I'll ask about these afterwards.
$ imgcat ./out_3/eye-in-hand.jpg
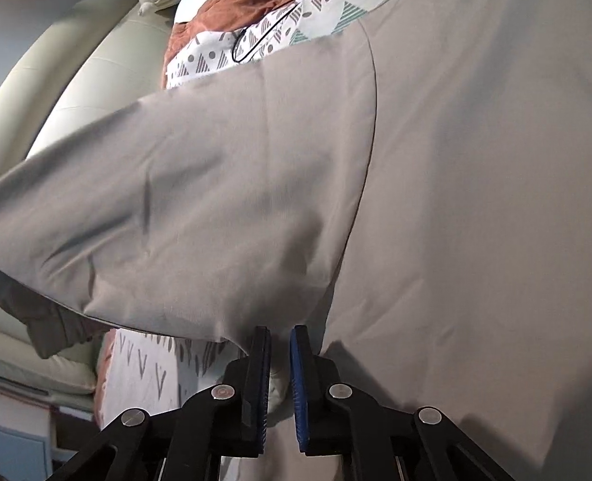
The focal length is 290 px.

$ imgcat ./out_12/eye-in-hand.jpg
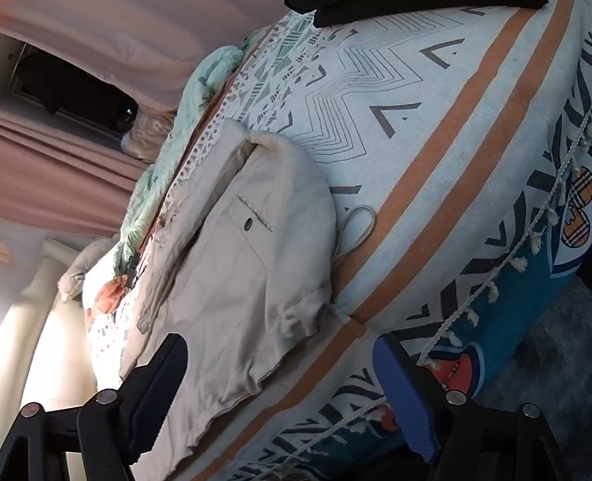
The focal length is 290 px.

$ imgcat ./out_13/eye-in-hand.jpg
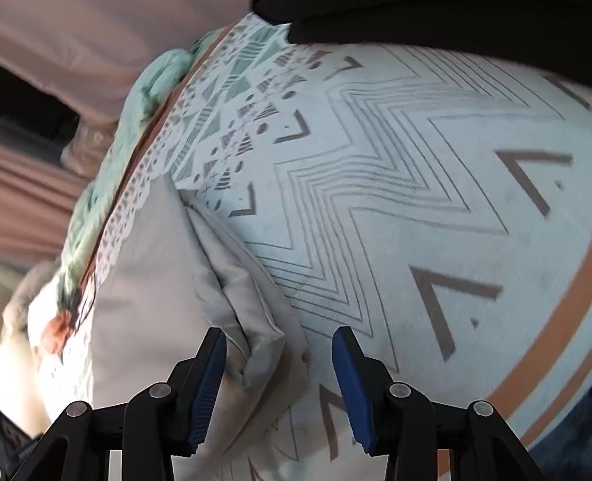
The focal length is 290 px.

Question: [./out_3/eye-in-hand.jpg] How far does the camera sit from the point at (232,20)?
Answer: 47.9cm

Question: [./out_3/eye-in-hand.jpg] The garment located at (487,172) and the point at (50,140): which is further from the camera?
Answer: the point at (50,140)

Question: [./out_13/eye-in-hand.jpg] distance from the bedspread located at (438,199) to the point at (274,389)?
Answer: 13.8cm

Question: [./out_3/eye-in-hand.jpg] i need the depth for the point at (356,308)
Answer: 12.2cm

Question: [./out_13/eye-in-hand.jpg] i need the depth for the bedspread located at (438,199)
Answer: 13.5cm

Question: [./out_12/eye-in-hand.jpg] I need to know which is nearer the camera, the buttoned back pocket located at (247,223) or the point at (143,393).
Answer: the point at (143,393)

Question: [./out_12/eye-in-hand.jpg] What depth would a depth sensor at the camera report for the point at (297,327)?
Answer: 16.0cm

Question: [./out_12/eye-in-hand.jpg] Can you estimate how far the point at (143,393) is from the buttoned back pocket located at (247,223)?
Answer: 23.6cm

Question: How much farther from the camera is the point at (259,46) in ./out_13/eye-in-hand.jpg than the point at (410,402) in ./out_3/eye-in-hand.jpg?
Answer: 36.6cm

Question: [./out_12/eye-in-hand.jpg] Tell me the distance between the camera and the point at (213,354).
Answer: 23.4cm

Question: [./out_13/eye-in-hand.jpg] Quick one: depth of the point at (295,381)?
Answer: 15.0cm

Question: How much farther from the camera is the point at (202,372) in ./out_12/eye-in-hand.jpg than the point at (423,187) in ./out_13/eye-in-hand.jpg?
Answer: 8.8cm

